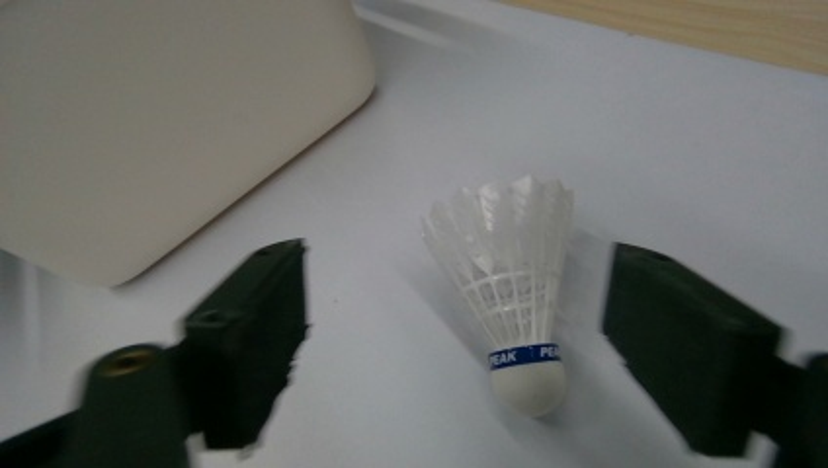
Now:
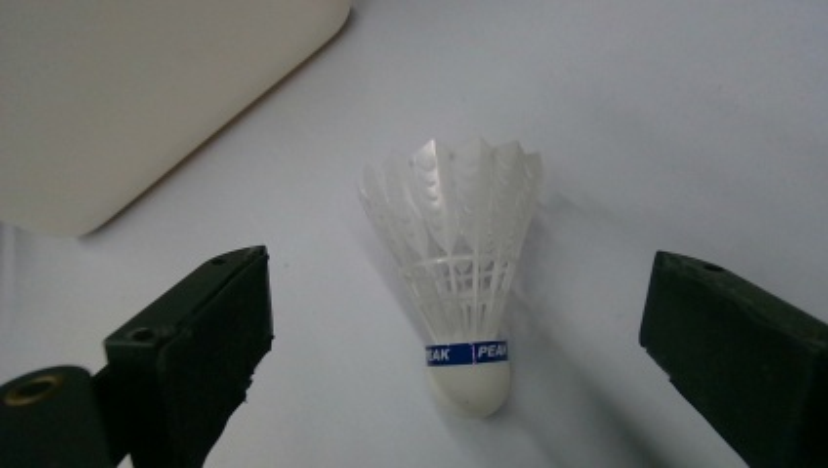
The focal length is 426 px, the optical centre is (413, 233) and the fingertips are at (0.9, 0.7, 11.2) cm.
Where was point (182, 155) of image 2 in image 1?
[223, 207]
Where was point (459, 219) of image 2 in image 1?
[519, 241]
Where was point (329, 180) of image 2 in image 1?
[369, 226]
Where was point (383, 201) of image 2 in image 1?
[452, 230]
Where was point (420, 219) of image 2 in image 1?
[485, 242]
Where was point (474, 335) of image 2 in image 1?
[534, 339]
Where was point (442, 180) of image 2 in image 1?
[503, 210]
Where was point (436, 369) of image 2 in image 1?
[502, 371]
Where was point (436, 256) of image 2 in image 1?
[499, 272]
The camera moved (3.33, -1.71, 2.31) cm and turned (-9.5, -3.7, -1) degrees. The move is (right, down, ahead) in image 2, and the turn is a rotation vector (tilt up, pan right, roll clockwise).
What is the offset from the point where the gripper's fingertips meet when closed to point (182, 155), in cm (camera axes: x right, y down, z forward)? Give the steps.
Match in image 1: (223, 207)
Lens distortion: small
Without the rotation = (223, 207) rotated by (9.5, 3.7, 1) degrees = (252, 133)
Shift in x = 252 - 182 = 70 px
Pixels from centre = 252 - 413 = -161 px
Depth = (focal length * move right - pixels from centre * move ahead) / shift = (426 * 3.33 - (-161) * 2.31) / 70 = (1418.58 - (-371.91)) / 70 = 1790.49 / 70 = 25.6 cm
Right of the camera: about -14.0 cm
Down from the camera: about -4.8 cm
From the fingertips = (right, down, depth) - fingertips = (-14.0, -4.8, 25.6) - (0.9, 0.7, 11.2) = (-14.9, -5.5, 14.4) cm
Would closing now pinch that exact spot? no
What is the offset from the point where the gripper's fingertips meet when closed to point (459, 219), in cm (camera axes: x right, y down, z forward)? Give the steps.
Match in image 1: (519, 241)
Lens distortion: small
Without the rotation = (519, 241) rotated by (9.5, 3.7, 1) degrees = (551, 172)
Shift in x = 551 - 459 = 92 px
Pixels from centre = 551 - 413 = 138 px
Depth = (focal length * move right - pixels from centre * move ahead) / shift = (426 * 3.33 - 138 * 2.31) / 92 = (1418.58 - 318.78) / 92 = 1099.8 / 92 = 12.0 cm
Right of the camera = (x - centre x) * depth / focal length = (459 - 413) * 12.0 / 426 = 1.3 cm
Down from the camera = (y - centre y) * depth / focal length = (219 - 233) * 12.0 / 426 = -0.4 cm
From the fingertips = (right, down, depth) - fingertips = (1.3, -0.4, 12.0) - (0.9, 0.7, 11.2) = (0.4, -1.1, 0.8) cm
Would closing now pinch that exact spot? maybe
